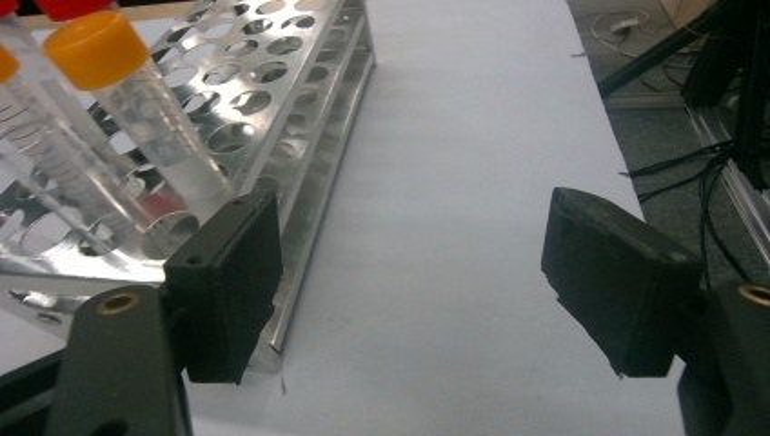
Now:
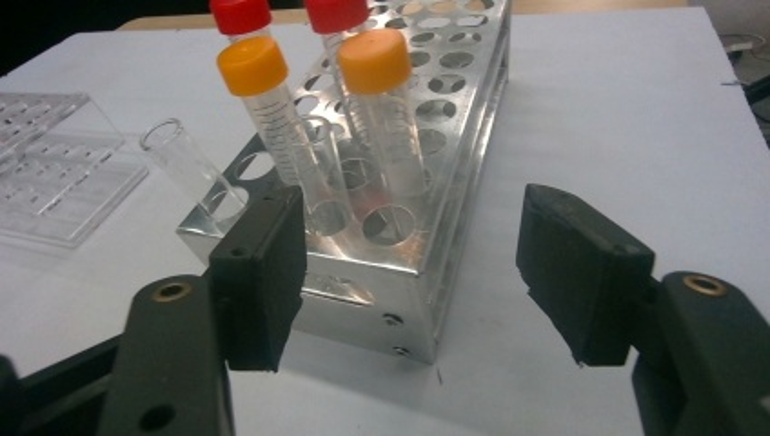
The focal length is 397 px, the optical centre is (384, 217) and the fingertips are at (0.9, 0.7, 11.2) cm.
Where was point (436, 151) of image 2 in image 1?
[243, 145]
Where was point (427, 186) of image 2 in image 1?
[225, 185]
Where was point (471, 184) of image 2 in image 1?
[318, 176]
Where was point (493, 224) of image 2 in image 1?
[348, 215]
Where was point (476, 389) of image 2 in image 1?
[321, 394]
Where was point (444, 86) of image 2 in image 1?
[267, 74]
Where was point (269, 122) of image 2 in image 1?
[11, 130]
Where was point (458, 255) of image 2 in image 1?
[305, 252]
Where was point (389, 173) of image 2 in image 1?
[169, 175]
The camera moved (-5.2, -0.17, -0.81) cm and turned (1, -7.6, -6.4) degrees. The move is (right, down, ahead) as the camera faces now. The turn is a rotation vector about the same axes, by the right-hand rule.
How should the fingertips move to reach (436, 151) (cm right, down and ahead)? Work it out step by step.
Same point in image 1: (243, 145)
Lens distortion: small
With the camera's turn undone = (243, 145) rotated by (-1, 7.6, 6.4) degrees = (308, 143)
Parallax in x = 308 - 436 = -128 px
Pixels from centre = 308 - 384 = -76 px
Depth = (focal length × move right - pixels from centre × move ahead) / parallax = (397 × (-5.2) - (-76) × (-0.81)) / (-128) = (-2064.4 - 61.56) / (-128) = -2125.96 / (-128) = 16.6 cm
Right of the camera = (x - centre x) × depth / focal length = (436 - 384) × 16.6 / 397 = 2.2 cm
Down from the camera = (y - centre y) × depth / focal length = (151 - 217) × 16.6 / 397 = -2.8 cm
From the fingertips = (right, down, depth) - fingertips = (2.2, -2.8, 16.6) - (0.9, 0.7, 11.2) = (1.3, -3.5, 5.4) cm
Between the fingers? no
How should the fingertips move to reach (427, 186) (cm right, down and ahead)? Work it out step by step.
Same point in image 1: (225, 185)
Lens distortion: small
With the camera's turn undone = (225, 185) rotated by (-1, 7.6, 6.4) degrees = (287, 179)
Parallax in x = 287 - 427 = -140 px
Pixels from centre = 287 - 384 = -97 px
Depth = (focal length × move right - pixels from centre × move ahead) / parallax = (397 × (-5.2) - (-97) × (-0.81)) / (-140) = (-2064.4 - 78.57) / (-140) = -2142.97 / (-140) = 15.3 cm
Right of the camera = (x - centre x) × depth / focal length = (427 - 384) × 15.3 / 397 = 1.7 cm
Down from the camera = (y - centre y) × depth / focal length = (186 - 217) × 15.3 / 397 = -1.2 cm
From the fingertips = (right, down, depth) - fingertips = (1.7, -1.2, 15.3) - (0.9, 0.7, 11.2) = (0.8, -1.9, 4.1) cm
Between the fingers? no
